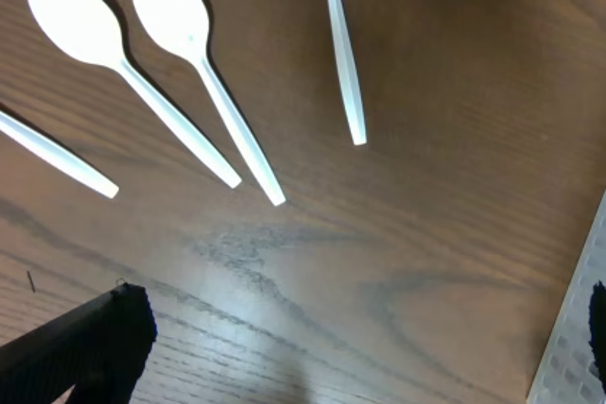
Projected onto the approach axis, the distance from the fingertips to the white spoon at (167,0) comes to 22.2 cm.
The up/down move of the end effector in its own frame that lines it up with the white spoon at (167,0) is 2.6 cm up.
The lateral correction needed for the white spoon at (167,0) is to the left.
